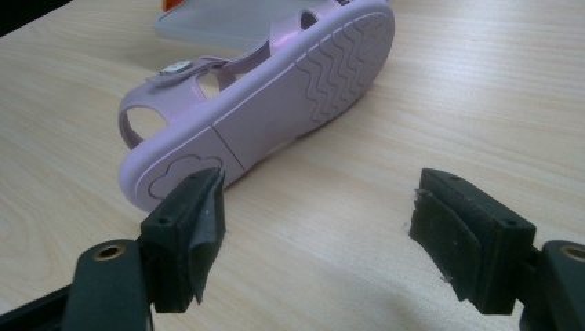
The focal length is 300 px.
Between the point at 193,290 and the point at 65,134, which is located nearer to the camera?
the point at 193,290

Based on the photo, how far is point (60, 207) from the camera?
19.6cm

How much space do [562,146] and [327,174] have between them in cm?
12.4

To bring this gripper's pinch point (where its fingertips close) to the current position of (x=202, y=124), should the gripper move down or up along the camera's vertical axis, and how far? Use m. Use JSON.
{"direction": "up", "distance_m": 0.025}

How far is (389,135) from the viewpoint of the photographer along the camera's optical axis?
18.4 cm

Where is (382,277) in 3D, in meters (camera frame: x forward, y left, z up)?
(0.133, -0.040, -0.050)

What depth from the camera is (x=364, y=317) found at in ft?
0.407

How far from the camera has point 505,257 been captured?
0.214ft

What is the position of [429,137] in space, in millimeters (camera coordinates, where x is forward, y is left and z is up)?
(178, -82, 17)

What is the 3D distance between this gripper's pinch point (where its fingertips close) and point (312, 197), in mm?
55

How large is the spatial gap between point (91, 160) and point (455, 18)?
0.313 metres

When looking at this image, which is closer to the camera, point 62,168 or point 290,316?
point 290,316

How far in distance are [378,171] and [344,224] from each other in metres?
0.038

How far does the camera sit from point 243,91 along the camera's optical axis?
0.465 feet

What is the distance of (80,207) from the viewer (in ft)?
0.632

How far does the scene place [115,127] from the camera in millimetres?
242

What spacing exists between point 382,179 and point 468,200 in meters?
0.092

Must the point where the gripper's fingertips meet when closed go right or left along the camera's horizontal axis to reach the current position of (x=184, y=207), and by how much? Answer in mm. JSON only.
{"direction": "left", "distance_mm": 35}

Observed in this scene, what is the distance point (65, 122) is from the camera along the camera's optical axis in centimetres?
26.1

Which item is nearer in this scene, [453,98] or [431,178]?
[431,178]

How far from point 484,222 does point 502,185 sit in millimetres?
103

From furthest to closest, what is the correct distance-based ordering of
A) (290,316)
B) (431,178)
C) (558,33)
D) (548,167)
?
(558,33), (548,167), (290,316), (431,178)

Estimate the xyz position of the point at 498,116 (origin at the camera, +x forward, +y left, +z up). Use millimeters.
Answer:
(178, -124, 29)

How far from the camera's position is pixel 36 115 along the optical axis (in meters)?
0.278

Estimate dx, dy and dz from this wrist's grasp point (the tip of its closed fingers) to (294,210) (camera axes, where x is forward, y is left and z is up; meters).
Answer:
(0.051, 0.007, -0.018)

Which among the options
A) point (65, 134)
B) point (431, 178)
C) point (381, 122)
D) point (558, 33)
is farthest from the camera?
point (65, 134)
